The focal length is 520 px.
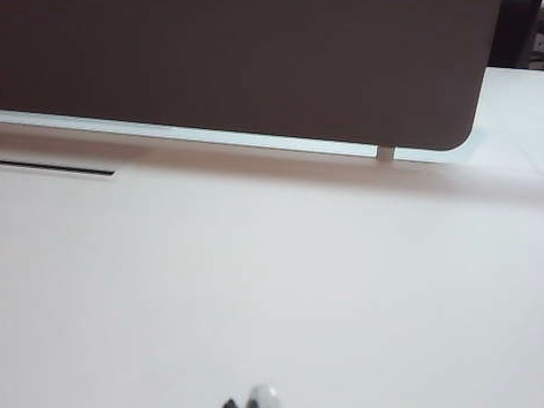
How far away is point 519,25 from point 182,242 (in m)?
1.496

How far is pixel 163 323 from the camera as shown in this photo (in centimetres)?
38.3

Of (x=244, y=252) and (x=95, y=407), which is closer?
(x=95, y=407)

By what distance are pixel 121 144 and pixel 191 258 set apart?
0.314 metres

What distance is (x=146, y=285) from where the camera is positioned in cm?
42.5

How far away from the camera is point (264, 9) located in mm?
633

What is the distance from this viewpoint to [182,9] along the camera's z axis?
2.125ft

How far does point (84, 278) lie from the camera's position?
0.430m

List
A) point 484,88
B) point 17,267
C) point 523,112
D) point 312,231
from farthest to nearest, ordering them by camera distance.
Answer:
point 484,88 > point 523,112 > point 312,231 > point 17,267

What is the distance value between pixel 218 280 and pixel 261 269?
0.040 m

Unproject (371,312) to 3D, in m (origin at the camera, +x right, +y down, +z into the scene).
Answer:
(0.077, 0.084, 0.402)

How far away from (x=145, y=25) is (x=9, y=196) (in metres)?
0.264

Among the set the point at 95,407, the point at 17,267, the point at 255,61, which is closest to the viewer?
the point at 95,407

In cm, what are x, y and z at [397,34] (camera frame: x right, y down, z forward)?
(15.0, -20.3, 62.3)

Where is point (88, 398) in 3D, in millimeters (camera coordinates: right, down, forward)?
(-109, 115, 318)

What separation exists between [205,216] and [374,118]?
27.2cm

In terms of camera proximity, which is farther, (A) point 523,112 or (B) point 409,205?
(A) point 523,112

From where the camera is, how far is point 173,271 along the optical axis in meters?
0.444

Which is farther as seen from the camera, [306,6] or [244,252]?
[306,6]

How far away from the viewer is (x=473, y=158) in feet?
2.415

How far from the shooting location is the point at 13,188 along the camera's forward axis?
1.899 feet

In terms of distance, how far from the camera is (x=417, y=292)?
43.1 centimetres
